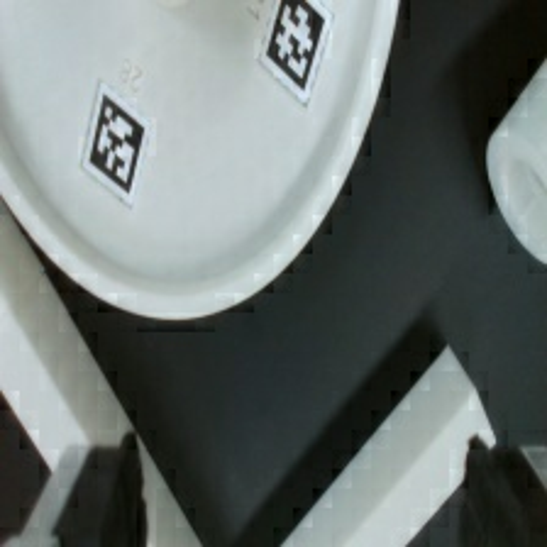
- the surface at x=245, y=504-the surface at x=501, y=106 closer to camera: the surface at x=501, y=106
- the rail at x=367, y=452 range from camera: 206 millimeters
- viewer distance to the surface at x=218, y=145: 183 millimeters
